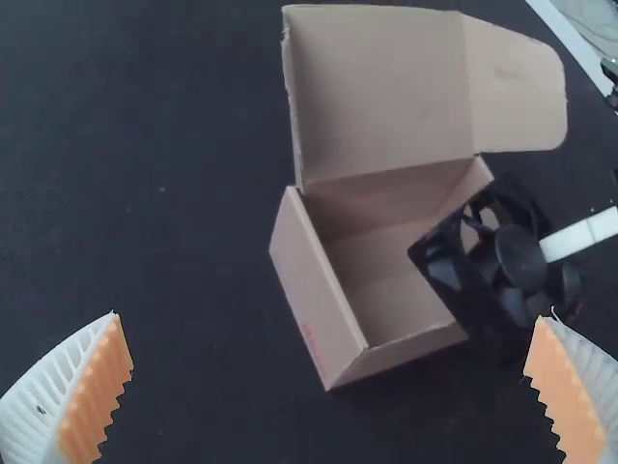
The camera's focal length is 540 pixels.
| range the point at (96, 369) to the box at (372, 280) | 35.3 centimetres |
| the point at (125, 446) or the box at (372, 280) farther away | The box at (372, 280) |
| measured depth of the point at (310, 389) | 38.8 centimetres |
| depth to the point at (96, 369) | 10.5 centimetres |
